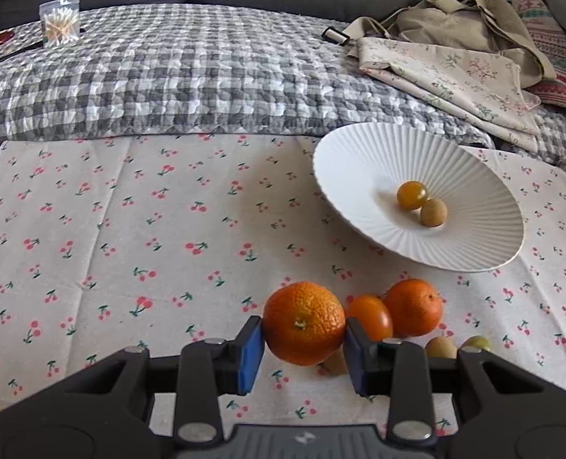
Query: What's the distance from my viewpoint to pixel (450, 94)?
Result: Pixel (450, 94) appears at a camera distance of 45.3 centimeters.
Query: Quick one: depth of pixel (343, 91)?
Result: Seen from the camera, pixel (343, 91) lies at a depth of 43.4 centimeters.
Query: What is the distance between the camera and pixel (76, 174)?
Result: Seen from the camera, pixel (76, 174) lies at a depth of 33.8 centimeters.
Query: is pixel (55, 27) nearer to camera compared to pixel (151, 152)
Result: No.
Query: Along the viewing direction, how far away is pixel (32, 154)?
Result: The range from the camera to pixel (32, 154) is 34.8 centimeters.
Query: What's the distance to pixel (300, 314) from the camera position?
Result: The distance between the camera and pixel (300, 314) comes out to 13.8 centimeters.
